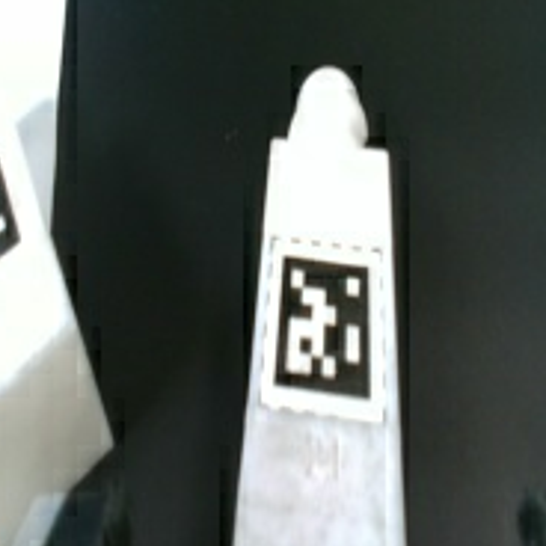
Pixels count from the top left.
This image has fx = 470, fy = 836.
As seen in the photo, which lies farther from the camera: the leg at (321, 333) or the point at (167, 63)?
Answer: point at (167, 63)
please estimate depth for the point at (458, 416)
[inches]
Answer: 4.8
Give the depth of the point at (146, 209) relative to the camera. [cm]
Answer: 15.2
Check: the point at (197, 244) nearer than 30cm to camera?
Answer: Yes.
